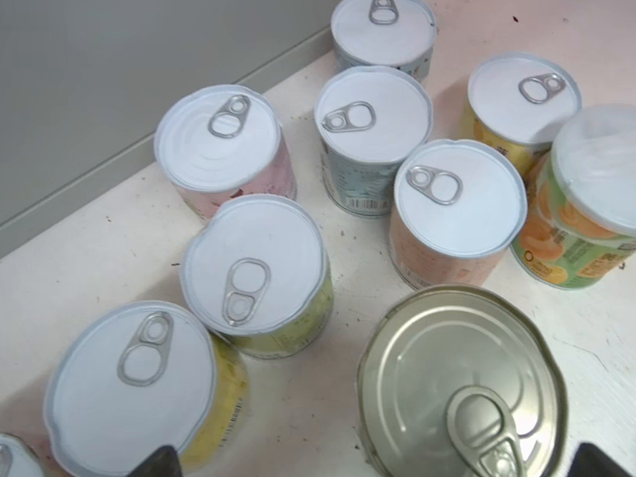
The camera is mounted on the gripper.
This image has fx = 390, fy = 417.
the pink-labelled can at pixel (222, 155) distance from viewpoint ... 23.4cm
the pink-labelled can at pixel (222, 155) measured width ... 7.2cm
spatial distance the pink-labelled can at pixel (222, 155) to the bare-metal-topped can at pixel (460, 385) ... 18.1cm
